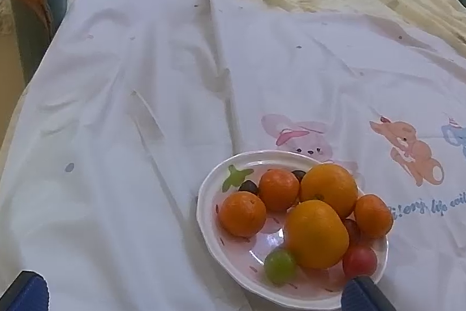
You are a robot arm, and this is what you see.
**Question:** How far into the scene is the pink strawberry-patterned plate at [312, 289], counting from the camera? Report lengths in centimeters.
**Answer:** 28.8 cm

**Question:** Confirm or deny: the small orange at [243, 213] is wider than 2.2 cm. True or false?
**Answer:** True

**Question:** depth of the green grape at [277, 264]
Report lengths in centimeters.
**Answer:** 28.4 cm

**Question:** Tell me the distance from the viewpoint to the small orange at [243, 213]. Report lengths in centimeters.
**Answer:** 31.1 cm

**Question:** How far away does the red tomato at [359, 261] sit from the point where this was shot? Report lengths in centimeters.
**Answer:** 27.5 cm

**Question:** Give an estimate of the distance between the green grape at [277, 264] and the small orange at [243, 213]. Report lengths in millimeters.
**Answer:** 56 mm

